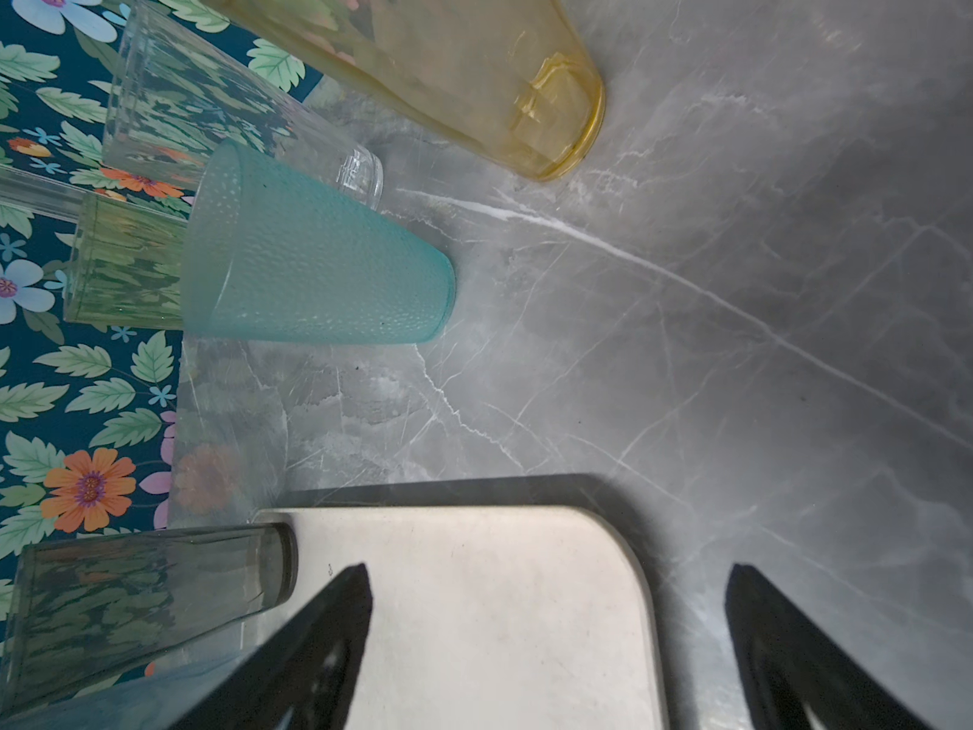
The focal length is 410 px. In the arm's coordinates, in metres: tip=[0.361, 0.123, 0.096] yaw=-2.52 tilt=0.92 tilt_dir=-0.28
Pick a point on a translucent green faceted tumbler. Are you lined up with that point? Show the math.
Translucent green faceted tumbler: pixel (297, 267)
Going straight down, the gripper lands at: (672, 529)
Error right in the image ≈ -0.115 m
Error up in the image ≈ 0.099 m
Image right, in the arm's axes = (cos(yaw), sin(yaw)) = (cos(-2.52), sin(-2.52)) = (-0.813, -0.582)
Image up, in the arm's axes = (-sin(yaw), cos(yaw)) = (0.582, -0.813)
Move = error right × image right + error up × image up = -0.115 × (-0.813, -0.582) + 0.099 × (0.582, -0.813) = (0.151, -0.014) m
Target = tip + move = (0.361, 0.123) + (0.151, -0.014) = (0.512, 0.109) m
Length of the move = √(0.151² + (-0.014)²) = 0.152 m
Lined up (within 0.02 m)? 0.152 ≥ 0.02, so no
